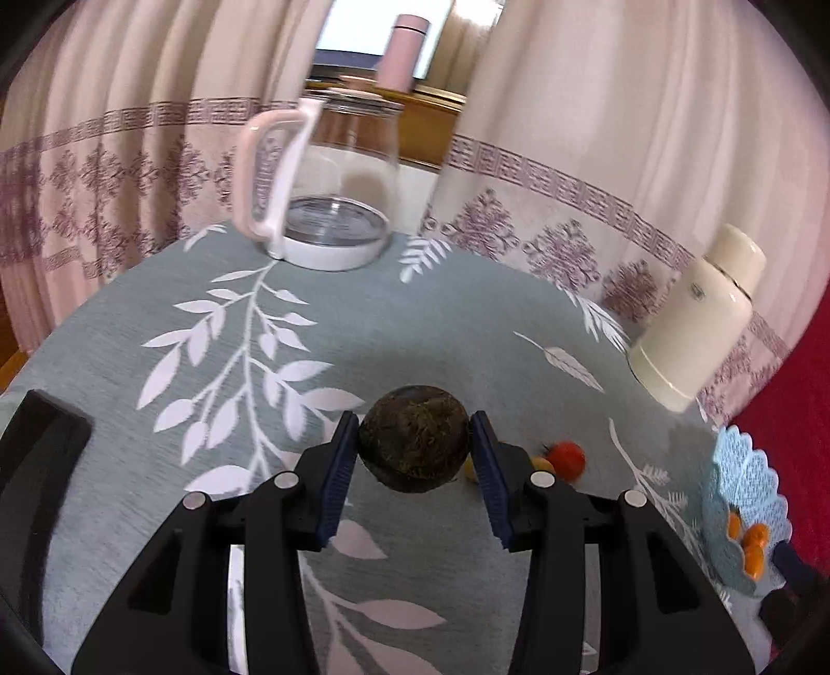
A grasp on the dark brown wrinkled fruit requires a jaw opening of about 4.0 cm.
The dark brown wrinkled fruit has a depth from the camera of 10.8 cm.
